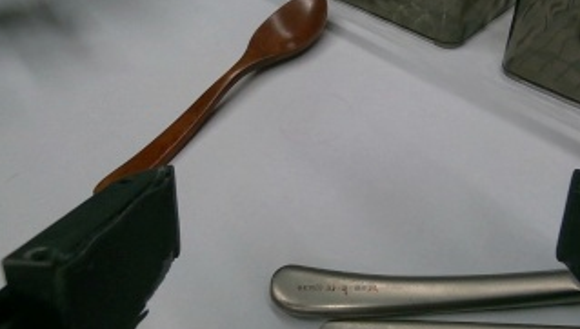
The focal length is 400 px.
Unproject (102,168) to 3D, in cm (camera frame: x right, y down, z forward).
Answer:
(-9.9, 0.2, 21.9)

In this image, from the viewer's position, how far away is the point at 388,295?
14.4 cm

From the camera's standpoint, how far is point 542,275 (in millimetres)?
134

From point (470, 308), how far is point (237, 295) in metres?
0.087

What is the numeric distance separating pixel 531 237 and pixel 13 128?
0.290 metres

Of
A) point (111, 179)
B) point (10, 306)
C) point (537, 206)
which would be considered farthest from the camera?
point (111, 179)

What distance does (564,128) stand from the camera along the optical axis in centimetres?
17.8

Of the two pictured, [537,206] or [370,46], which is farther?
[370,46]

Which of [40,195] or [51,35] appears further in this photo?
[51,35]

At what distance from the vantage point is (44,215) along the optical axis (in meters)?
0.205

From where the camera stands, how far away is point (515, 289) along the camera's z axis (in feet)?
0.439

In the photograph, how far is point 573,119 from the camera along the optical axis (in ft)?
0.589

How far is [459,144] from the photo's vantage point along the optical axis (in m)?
0.184

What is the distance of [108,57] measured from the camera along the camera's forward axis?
0.291m

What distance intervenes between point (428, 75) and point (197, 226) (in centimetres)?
14.8

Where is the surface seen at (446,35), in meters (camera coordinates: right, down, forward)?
(0.093, -0.077, 0.225)

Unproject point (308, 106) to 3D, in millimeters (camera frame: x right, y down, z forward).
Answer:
(11, -33, 220)

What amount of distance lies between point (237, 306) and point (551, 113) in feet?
0.567

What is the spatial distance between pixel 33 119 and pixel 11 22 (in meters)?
0.154

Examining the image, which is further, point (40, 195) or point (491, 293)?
point (40, 195)

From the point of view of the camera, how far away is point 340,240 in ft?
0.541

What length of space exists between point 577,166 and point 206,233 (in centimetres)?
16.8

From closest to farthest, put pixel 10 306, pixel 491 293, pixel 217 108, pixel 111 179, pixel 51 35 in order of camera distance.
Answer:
pixel 10 306
pixel 491 293
pixel 111 179
pixel 217 108
pixel 51 35
